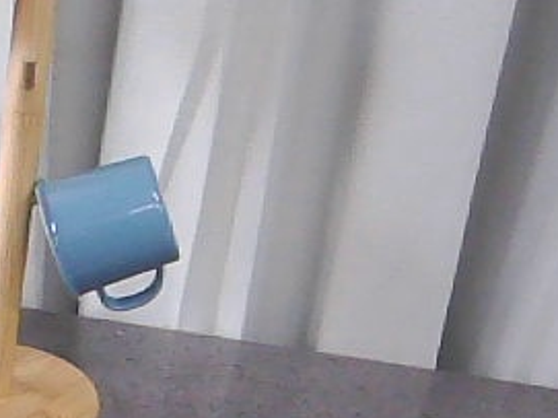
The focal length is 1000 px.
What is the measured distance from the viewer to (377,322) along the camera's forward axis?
2.512 feet

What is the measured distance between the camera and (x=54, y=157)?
2.463 feet

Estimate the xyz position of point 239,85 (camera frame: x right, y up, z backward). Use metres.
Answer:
(-0.027, 0.085, -0.698)

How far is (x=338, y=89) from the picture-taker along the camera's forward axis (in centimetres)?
72.7

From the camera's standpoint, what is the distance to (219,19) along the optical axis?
67.3cm

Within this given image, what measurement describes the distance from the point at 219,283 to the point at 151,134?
0.418ft

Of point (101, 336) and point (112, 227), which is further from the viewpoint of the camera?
point (101, 336)

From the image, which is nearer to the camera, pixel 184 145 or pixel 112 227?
pixel 112 227

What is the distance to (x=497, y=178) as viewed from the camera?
0.753m

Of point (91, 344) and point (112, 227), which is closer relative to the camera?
point (112, 227)

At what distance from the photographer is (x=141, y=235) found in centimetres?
55.8

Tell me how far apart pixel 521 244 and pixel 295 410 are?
21.9 centimetres

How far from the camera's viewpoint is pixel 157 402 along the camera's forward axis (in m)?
0.654

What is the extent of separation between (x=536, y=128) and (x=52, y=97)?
0.348 meters

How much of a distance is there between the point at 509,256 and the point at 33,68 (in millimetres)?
397

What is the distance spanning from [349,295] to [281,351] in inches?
2.62

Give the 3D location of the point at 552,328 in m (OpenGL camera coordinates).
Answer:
(0.208, -0.091, -0.775)

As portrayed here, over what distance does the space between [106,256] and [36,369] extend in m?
0.128

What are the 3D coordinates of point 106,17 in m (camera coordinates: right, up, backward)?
(-0.124, 0.137, -0.727)

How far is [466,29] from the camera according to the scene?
686 mm

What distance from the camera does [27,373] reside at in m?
0.630
